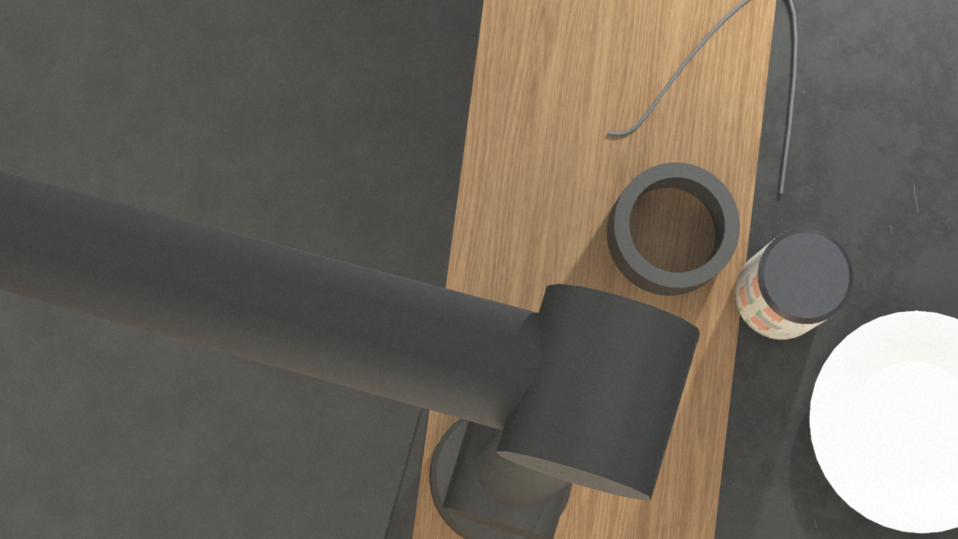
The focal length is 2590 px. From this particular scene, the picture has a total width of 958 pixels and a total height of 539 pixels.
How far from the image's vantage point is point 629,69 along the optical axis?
2.102 meters

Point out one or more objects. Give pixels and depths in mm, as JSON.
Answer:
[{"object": "can", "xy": [794, 284], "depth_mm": 1974}]

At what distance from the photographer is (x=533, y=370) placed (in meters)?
1.334

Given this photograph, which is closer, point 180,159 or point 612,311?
point 612,311

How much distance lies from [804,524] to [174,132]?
42.70 inches

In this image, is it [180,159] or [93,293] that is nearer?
[93,293]

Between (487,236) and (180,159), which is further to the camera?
(180,159)

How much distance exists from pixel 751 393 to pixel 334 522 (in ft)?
2.877

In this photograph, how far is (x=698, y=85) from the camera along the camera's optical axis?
210.4cm

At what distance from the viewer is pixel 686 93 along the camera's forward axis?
82.77 inches

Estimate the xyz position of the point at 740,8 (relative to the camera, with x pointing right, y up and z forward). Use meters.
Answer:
(0.214, 0.213, 2.116)

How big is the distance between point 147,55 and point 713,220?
1.011 metres

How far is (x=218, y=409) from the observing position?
2852mm

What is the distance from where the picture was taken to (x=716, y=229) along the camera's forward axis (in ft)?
6.823

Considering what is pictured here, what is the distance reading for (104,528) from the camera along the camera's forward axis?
2825 millimetres

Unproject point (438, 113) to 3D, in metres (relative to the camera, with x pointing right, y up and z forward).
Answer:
(-0.046, 0.176, 2.917)

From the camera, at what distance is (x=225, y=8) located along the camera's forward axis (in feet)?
9.569

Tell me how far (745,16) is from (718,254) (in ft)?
0.698
